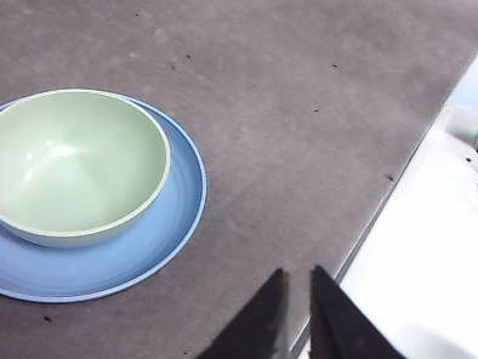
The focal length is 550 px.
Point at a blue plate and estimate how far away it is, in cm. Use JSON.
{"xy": [9, 266], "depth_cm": 40.0}
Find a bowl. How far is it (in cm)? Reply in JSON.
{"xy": [68, 164], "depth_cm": 46.5}
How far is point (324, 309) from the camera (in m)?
0.10
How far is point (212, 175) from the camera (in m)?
0.50
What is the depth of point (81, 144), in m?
0.47
